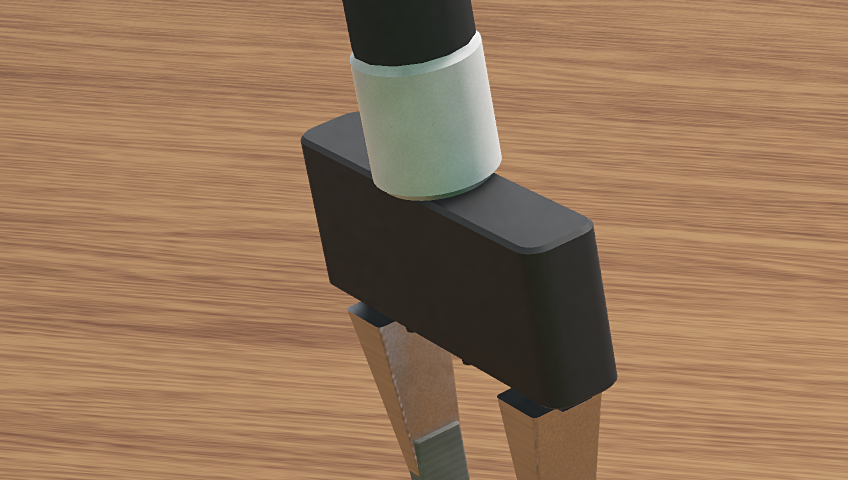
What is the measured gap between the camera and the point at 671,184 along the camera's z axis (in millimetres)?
2138

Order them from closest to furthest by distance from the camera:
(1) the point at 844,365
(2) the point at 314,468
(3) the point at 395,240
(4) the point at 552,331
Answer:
1. (4) the point at 552,331
2. (3) the point at 395,240
3. (2) the point at 314,468
4. (1) the point at 844,365

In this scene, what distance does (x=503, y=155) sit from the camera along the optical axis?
7.176 feet

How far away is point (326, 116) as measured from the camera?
225.7 centimetres

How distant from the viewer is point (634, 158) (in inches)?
85.92

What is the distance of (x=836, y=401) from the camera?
183.1 cm

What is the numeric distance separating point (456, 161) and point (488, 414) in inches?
36.33

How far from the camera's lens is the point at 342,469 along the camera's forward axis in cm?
175.1

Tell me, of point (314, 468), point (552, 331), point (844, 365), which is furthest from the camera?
point (844, 365)

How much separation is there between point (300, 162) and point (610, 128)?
0.25 meters

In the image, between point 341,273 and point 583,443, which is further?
point 341,273

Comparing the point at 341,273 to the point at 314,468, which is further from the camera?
the point at 314,468

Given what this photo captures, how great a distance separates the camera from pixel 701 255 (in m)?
2.03

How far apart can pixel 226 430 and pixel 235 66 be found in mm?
617

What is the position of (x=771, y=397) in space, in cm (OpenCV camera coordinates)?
(22.4, 10.1, 183.6)

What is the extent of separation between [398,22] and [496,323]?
0.10m

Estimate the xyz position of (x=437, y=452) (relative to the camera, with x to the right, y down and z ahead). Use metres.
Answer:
(0.005, 0.075, 1.003)

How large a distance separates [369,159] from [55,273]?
1.11 metres

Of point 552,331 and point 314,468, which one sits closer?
point 552,331

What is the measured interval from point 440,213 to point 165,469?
2.873 feet

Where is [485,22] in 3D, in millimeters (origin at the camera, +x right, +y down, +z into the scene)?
(53, -186, 2445)

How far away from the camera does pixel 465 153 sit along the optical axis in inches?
35.55

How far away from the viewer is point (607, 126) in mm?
2239
